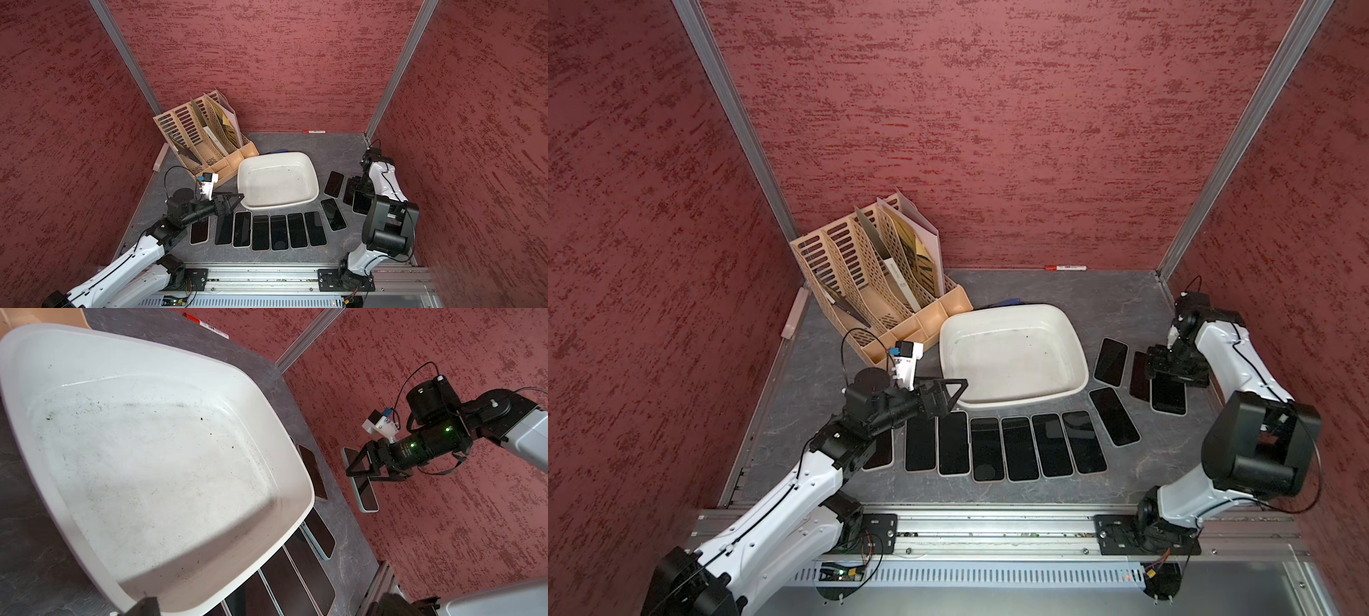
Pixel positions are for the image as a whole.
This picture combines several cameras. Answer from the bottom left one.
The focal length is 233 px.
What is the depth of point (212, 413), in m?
0.440
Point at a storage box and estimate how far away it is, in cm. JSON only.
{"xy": [60, 499], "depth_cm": 15.5}
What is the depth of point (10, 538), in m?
0.185
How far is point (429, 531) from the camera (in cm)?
65.7
